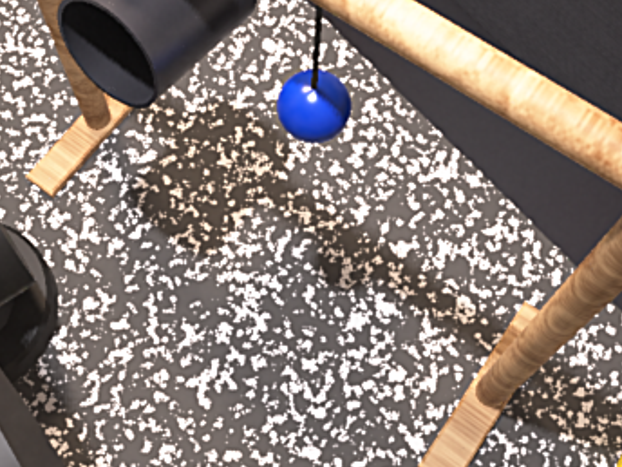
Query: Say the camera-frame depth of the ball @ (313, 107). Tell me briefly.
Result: Depth: 53.9 cm.
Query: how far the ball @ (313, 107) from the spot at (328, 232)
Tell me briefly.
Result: About 31.3 cm, straight-line.
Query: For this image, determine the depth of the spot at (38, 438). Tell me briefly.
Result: Maybe 35.8 cm.
